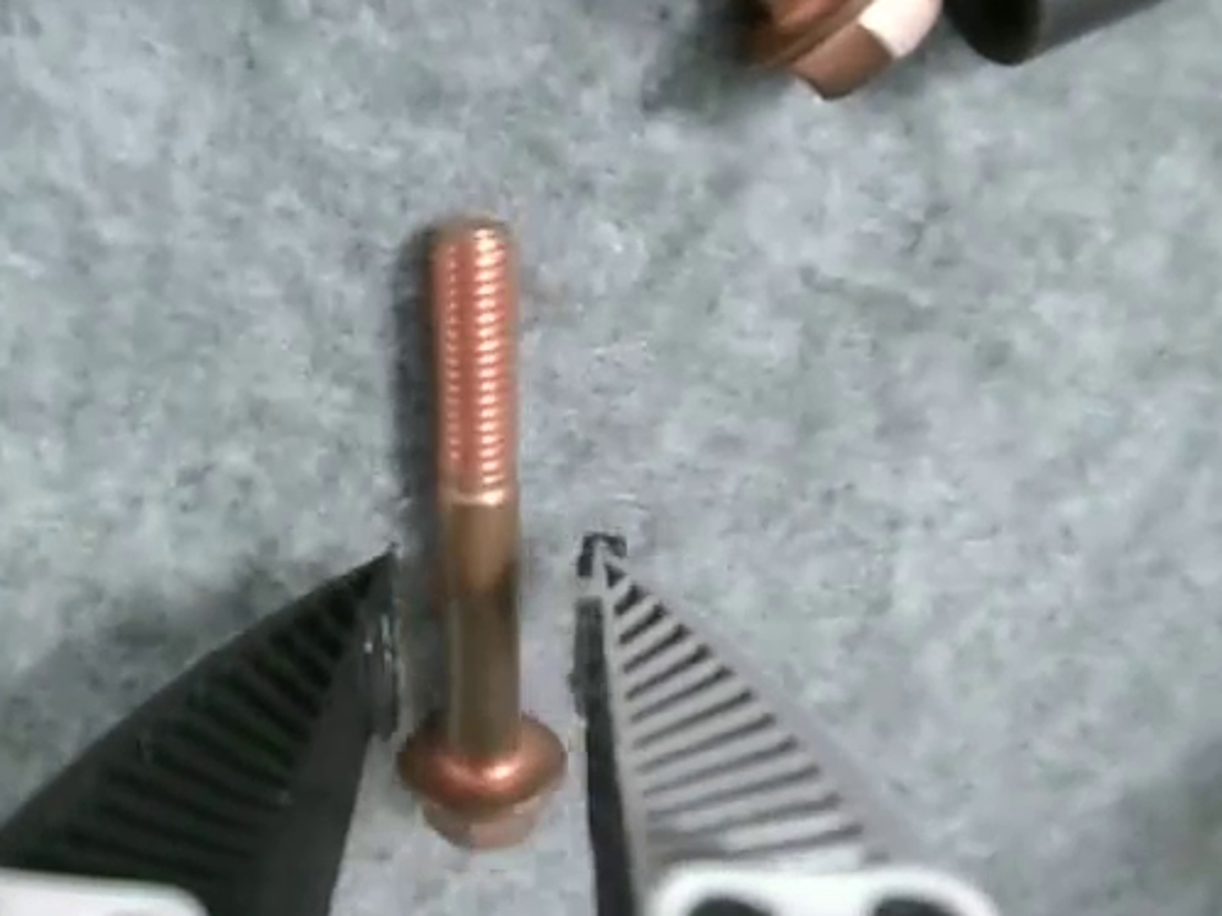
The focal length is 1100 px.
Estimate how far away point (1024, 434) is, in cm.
14.0
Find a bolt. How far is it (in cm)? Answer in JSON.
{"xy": [473, 437], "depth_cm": 11.9}
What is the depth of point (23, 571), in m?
0.131
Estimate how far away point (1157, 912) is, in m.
0.184
